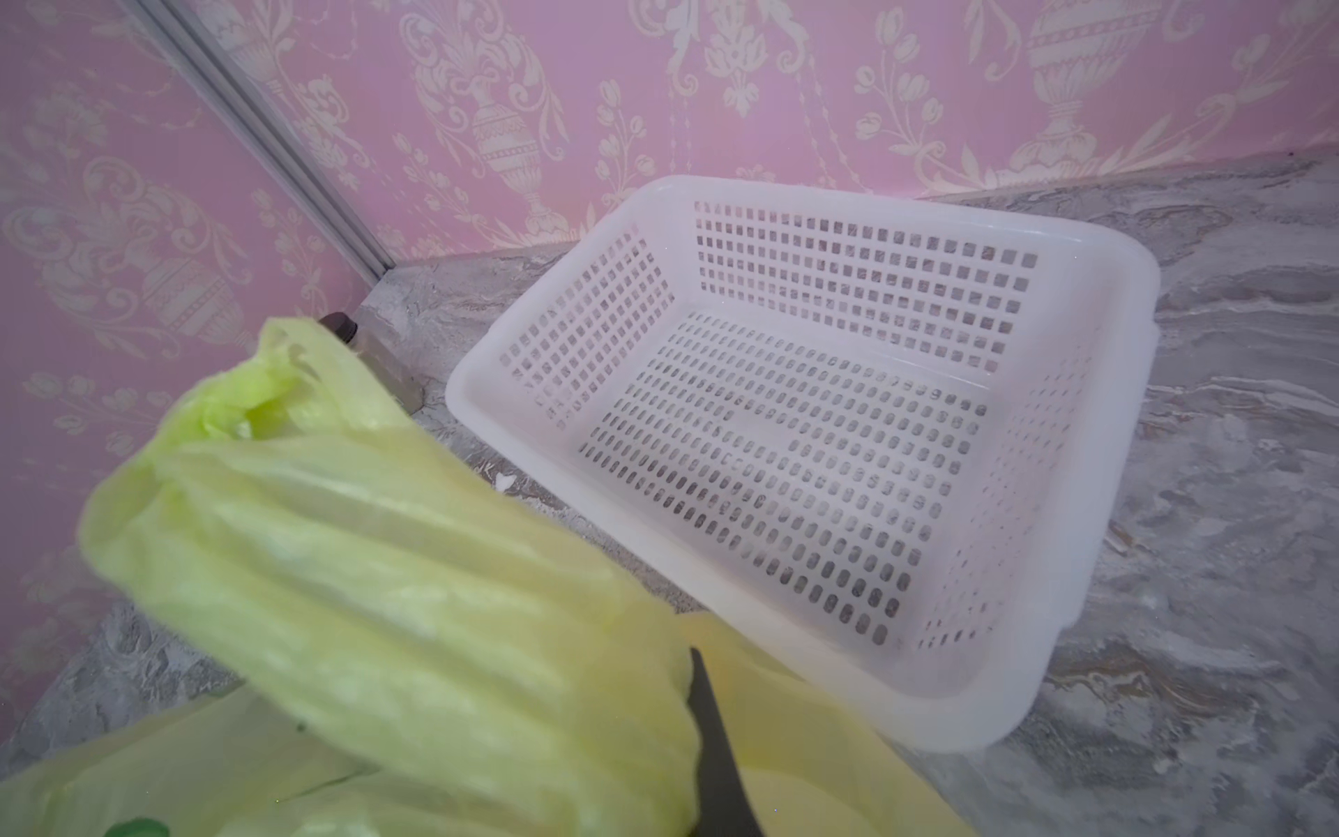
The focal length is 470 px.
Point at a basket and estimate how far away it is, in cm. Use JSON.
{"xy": [825, 390], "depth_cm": 35.8}
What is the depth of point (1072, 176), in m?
0.443
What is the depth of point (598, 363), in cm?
40.8
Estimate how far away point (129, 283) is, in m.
0.504
